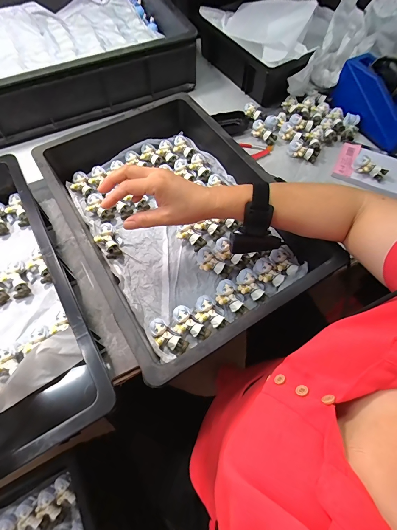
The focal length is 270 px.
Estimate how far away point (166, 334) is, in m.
0.39
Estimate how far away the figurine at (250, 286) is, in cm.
43.4
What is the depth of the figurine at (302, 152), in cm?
58.2
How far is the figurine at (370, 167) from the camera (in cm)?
54.7
